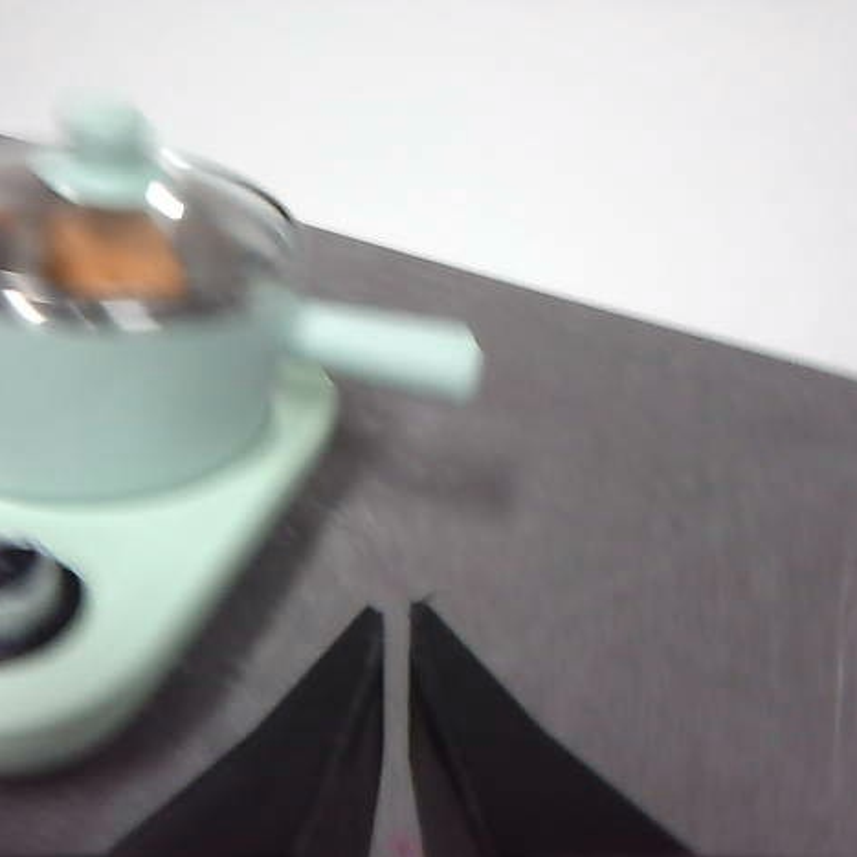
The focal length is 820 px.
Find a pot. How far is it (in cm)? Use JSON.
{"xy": [98, 311], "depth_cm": 27.2}
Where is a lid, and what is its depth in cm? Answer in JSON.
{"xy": [107, 228], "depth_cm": 32.0}
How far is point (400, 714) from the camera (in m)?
0.327
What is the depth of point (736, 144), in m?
0.627
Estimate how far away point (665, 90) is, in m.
0.623
